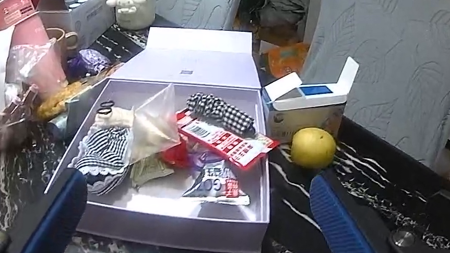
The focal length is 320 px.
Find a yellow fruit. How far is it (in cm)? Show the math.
Location: (312, 146)
Endpoints: (312, 169), (314, 126)
Span in the image = √((314 − 312)² + (169 − 126)²) = 43 px
Real span ≈ 5.2 cm
Depth = focal length × real span / span in the image = 320 × 5.2 / 43 = 38.7 cm
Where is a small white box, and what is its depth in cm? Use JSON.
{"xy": [307, 105], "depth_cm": 40.1}
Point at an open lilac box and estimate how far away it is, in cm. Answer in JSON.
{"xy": [176, 230], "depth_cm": 27.7}
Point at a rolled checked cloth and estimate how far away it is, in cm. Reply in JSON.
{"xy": [221, 110], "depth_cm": 36.7}
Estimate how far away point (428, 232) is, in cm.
28.2
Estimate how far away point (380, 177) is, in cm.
36.9
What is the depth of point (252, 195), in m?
0.330
